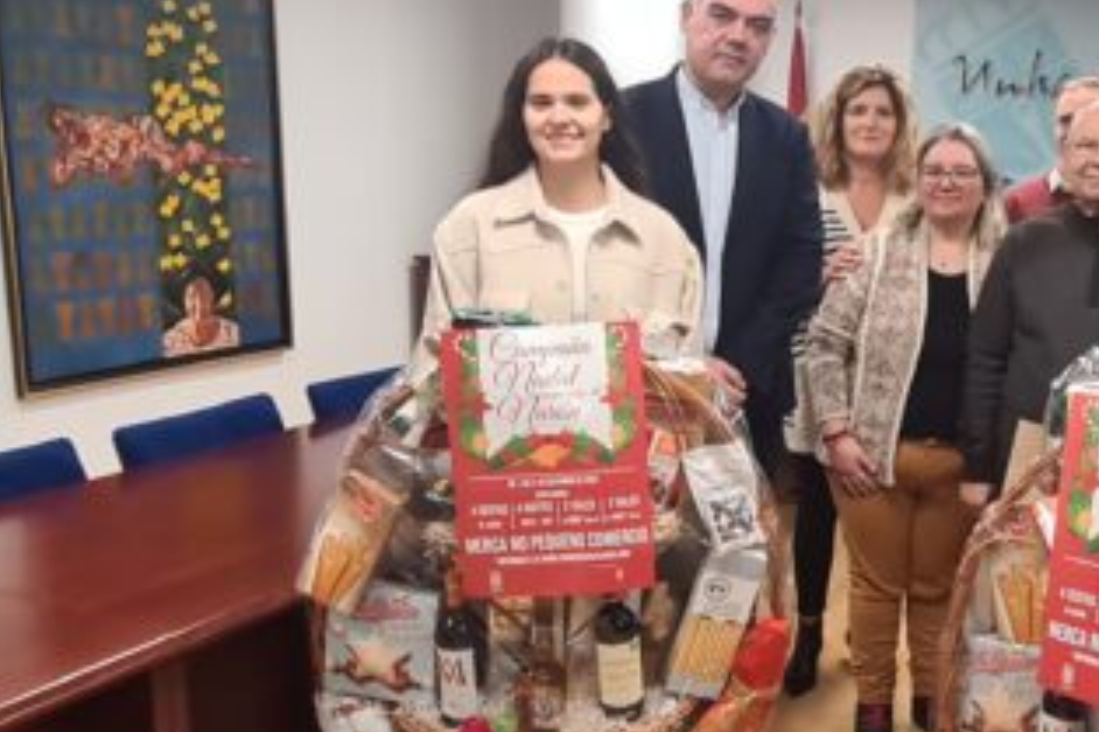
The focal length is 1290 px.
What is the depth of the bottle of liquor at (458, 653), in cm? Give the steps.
Edges: (453, 561), (453, 726)
Real span ≈ 23.5 cm
Span in pixels = 726 - 561 = 165 px
Depth = focal length × real span / span in pixels = 1290 × 23.5 / 165 = 183.7 cm
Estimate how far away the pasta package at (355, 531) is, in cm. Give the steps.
Edges: (375, 478), (320, 607)
Real span ≈ 19.8 cm
Span in pixels = √((375 - 320)² + (607 - 478)²) = 140 px
Depth = focal length × real span / span in pixels = 1290 × 19.8 / 140 = 182.4 cm
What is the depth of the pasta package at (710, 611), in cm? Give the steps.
Edges: (739, 543), (684, 697)
Real span ≈ 23.7 cm
Span in pixels = √((739 - 684)² + (697 - 543)²) = 164 px
Depth = focal length × real span / span in pixels = 1290 × 23.7 / 164 = 186.4 cm
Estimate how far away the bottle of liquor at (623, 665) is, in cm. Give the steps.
Edges: (618, 598), (623, 718)
Real span ≈ 17.2 cm
Span in pixels = √((623 - 618)² + (718 - 598)²) = 120 px
Depth = focal length × real span / span in pixels = 1290 × 17.2 / 120 = 184.9 cm
